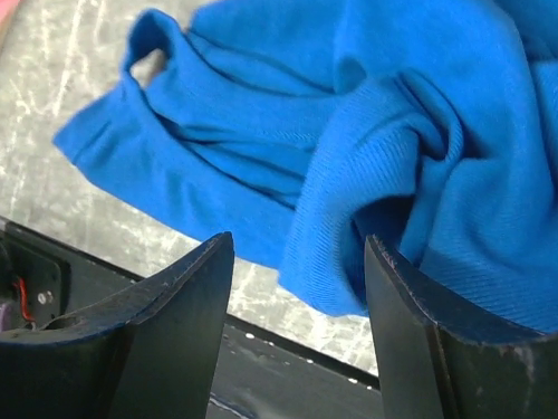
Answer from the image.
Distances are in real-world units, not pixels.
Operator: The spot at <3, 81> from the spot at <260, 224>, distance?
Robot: 35.7 centimetres
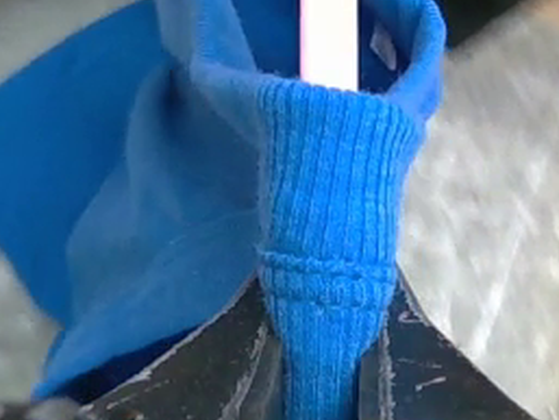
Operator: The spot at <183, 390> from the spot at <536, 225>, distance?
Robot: 54.7 centimetres
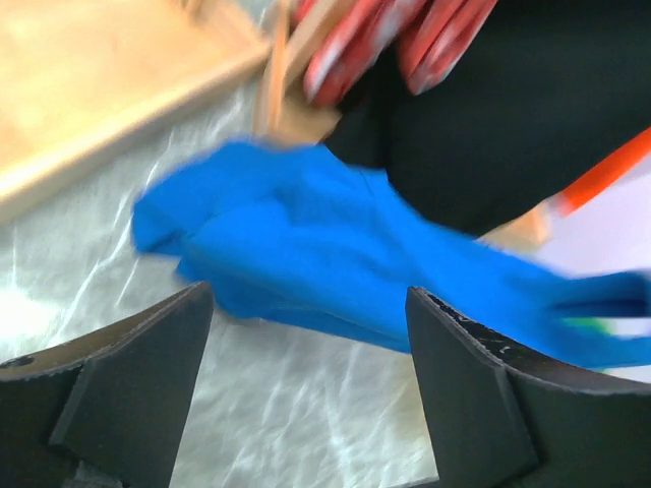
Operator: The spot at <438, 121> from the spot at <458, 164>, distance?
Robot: 4.9 centimetres
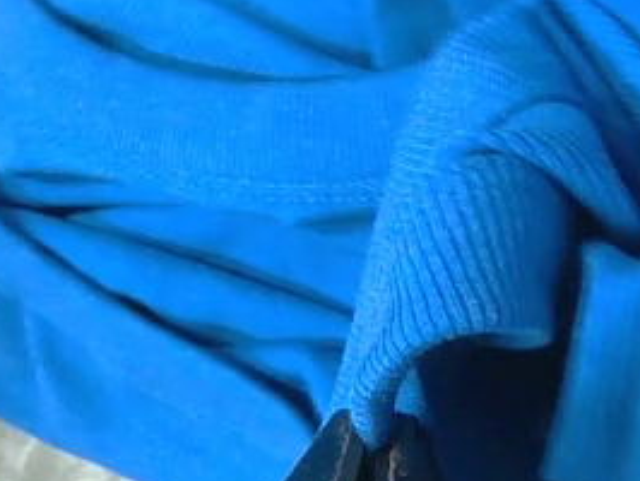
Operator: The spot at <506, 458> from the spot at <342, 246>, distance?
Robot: 7.6 centimetres
